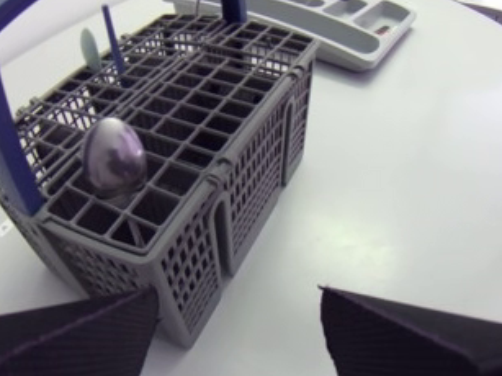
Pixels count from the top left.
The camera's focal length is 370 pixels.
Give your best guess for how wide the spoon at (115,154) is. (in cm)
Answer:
2.6 centimeters
